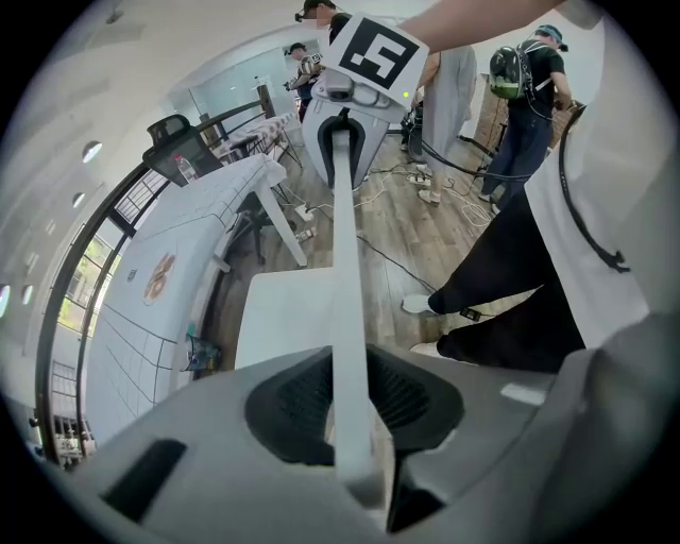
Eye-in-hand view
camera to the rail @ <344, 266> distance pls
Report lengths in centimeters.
12
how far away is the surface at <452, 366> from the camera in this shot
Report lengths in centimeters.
6
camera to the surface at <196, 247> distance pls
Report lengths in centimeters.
28
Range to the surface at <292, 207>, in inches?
59
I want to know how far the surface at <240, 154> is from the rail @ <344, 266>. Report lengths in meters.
1.52
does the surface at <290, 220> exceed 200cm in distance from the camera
No.
